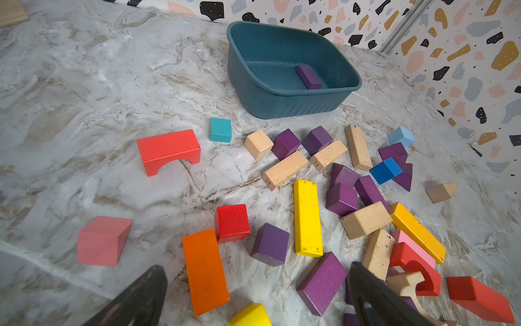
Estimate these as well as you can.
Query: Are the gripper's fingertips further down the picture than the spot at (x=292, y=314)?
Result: nope
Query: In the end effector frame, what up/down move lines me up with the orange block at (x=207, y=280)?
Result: 59mm down
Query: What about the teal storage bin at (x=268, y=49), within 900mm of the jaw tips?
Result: yep
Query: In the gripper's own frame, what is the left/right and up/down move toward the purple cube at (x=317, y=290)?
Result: 61mm right; 104mm down
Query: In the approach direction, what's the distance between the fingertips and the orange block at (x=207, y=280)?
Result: 33mm
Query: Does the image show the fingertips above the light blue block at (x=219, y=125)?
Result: nope
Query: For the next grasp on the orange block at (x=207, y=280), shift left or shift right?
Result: left
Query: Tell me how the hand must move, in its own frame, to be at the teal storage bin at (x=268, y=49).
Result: 21mm right; 119mm up; 359mm forward
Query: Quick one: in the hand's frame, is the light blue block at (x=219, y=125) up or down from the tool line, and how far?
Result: 23mm up
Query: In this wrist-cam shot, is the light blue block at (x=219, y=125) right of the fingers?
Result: nope
